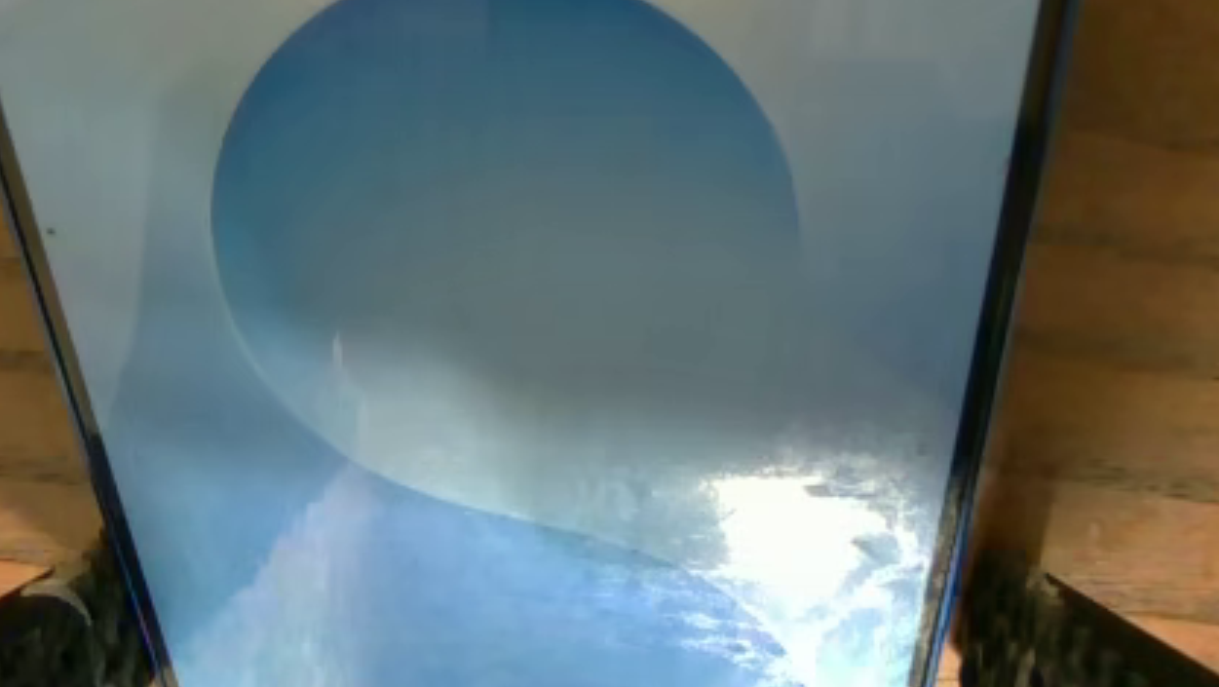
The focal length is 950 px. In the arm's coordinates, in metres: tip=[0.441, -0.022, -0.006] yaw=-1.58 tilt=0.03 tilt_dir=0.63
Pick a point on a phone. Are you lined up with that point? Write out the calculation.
Phone: pixel (510, 62)
Going straight down, the gripper lands at: (557, 618)
Offset right in the image ≈ -0.004 m
Offset up in the image ≈ 0.055 m
Image right, in the arm's axes = (cos(yaw), sin(yaw)) = (cos(-1.58), sin(-1.58)) = (-0.009, -1.000)
Image up, in the arm's axes = (-sin(yaw), cos(yaw)) = (1.000, -0.009)
Move = offset right × image right + offset up × image up = -0.004 × (-0.009, -1.000) + 0.055 × (1.000, -0.009) = (0.055, 0.004) m
New position = tip + move = (0.441, -0.022) + (0.055, 0.004) = (0.496, -0.018) m
Length of the move = √(0.055² + 0.004²) = 0.055 m
Lined up (within 0.02 m)? 0.055 ≥ 0.02, so no
